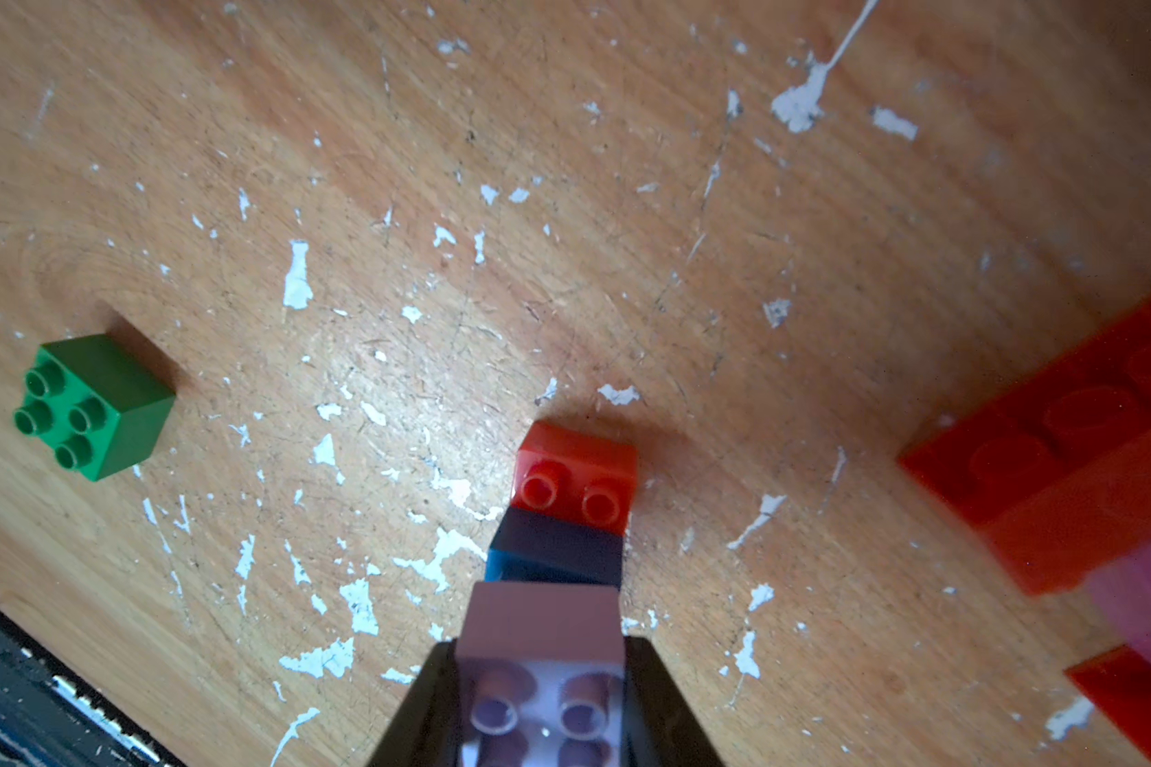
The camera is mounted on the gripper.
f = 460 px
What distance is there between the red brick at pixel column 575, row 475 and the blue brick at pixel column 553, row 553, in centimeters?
Close to 2.0 cm.
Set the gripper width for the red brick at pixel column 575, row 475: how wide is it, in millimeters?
Close to 32 mm.
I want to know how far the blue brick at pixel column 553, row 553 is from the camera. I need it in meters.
Depth: 0.112 m.
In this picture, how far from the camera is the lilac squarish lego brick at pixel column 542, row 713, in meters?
Somewhere near 0.089 m.
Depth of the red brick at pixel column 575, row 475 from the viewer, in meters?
Approximately 0.121 m.
